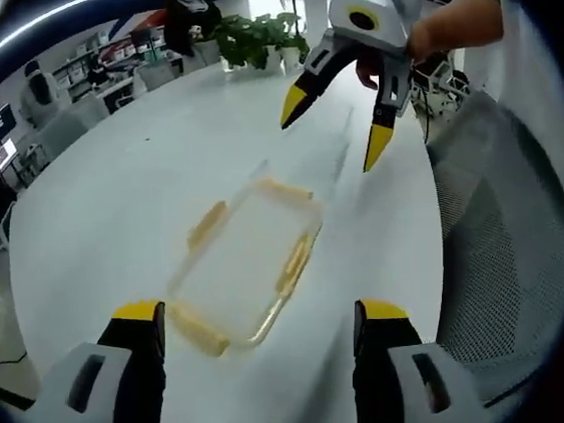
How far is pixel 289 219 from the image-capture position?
23.7 cm

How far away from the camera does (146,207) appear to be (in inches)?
10.30

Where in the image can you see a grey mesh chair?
[500,252]

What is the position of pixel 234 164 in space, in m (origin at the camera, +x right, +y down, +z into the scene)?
(-0.071, -0.071, 0.312)

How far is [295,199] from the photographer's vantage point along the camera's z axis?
0.843 ft

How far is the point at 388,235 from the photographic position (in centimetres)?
21.6

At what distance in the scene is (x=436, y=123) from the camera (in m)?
2.11

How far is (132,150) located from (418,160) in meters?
0.59

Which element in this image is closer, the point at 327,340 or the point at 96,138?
the point at 327,340

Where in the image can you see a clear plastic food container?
(244, 262)

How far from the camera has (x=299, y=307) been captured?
0.17 meters

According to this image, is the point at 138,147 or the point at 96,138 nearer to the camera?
the point at 138,147

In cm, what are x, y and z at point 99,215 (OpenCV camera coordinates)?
(-30.0, 1.0, 25.5)

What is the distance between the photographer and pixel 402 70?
0.15 m

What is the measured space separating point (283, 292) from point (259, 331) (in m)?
0.04

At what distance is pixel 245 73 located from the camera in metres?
0.75

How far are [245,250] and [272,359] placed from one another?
4.40 inches

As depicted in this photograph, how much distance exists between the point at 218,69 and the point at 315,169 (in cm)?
100.4

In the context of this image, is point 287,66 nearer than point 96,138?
No
